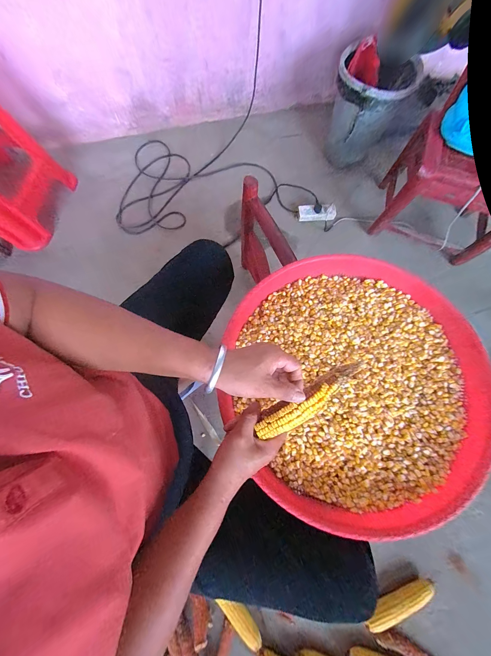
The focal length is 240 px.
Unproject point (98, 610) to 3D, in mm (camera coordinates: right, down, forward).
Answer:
(-105, 202, 175)

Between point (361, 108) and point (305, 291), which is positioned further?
point (361, 108)

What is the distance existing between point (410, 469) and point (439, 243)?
34.68 inches

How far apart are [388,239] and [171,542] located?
45.16 inches

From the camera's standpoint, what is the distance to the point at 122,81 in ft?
3.084

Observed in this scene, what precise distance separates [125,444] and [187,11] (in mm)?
1352

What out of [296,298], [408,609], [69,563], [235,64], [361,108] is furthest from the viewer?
[235,64]

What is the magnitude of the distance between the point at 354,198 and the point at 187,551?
4.203ft

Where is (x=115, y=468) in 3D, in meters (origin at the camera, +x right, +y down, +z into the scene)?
(-0.122, 0.131, 0.230)

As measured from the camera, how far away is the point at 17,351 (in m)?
0.207

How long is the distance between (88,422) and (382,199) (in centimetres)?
129.5

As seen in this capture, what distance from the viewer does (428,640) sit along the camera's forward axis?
0.682 metres

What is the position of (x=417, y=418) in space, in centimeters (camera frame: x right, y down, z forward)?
(30.5, 16.1, 43.5)

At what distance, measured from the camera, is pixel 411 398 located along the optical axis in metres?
0.446

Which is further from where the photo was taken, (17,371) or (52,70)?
(52,70)

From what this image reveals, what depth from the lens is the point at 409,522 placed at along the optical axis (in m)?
0.366

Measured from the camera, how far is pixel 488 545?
810 mm

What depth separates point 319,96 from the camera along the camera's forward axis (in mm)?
1226

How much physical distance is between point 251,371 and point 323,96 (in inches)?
61.41

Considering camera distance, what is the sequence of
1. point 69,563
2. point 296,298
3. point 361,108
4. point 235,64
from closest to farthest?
point 69,563 < point 296,298 < point 361,108 < point 235,64

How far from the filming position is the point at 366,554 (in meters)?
0.379

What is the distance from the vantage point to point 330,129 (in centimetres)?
95.8

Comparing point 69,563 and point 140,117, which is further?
point 140,117
